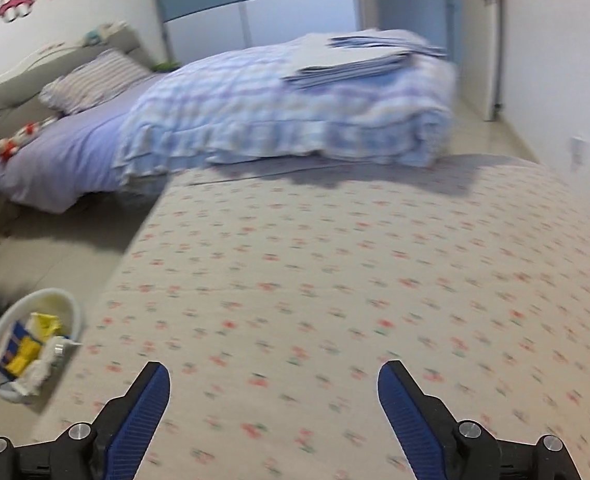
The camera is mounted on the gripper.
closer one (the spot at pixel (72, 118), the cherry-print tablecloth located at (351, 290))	The cherry-print tablecloth located at (351, 290).
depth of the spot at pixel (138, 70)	171.8 centimetres.
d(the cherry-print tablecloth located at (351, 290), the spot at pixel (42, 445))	30.1 centimetres.
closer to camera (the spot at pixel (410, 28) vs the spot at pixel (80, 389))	The spot at pixel (80, 389).
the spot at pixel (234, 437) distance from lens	21.1 centimetres.
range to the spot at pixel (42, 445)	5.2 centimetres.
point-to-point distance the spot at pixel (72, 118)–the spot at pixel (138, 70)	76.9 centimetres.
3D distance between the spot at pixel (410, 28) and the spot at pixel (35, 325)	420.4 centimetres.
